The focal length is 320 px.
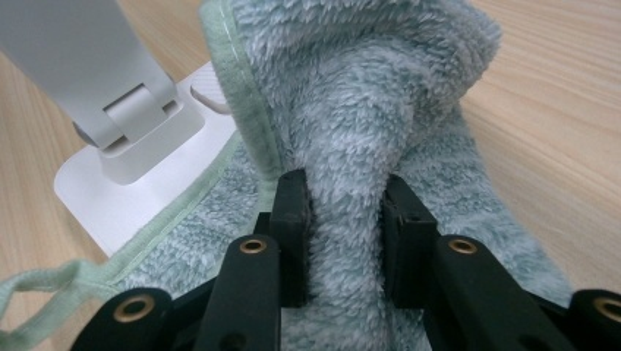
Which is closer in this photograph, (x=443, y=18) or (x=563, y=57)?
(x=443, y=18)

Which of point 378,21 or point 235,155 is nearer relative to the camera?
point 378,21

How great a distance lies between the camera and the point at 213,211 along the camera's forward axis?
0.381ft

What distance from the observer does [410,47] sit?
0.296ft

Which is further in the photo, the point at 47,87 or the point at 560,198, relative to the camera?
the point at 560,198

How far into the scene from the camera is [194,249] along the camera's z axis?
106 mm

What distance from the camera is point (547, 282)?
87 mm

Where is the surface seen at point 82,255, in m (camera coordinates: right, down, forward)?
(-0.098, 0.035, 0.136)

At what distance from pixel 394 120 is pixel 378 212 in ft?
0.083

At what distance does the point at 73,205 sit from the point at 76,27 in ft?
0.276

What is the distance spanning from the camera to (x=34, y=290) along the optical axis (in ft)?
0.363

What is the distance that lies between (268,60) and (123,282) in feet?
0.279

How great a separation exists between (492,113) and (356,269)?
126 millimetres

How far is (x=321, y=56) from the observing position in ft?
0.294

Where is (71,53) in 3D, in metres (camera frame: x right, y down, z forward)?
(-0.081, -0.041, 0.107)

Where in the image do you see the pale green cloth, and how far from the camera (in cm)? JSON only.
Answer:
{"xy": [381, 94], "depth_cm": 8.6}

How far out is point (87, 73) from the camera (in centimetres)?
11.4

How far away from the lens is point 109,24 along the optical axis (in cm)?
11.0
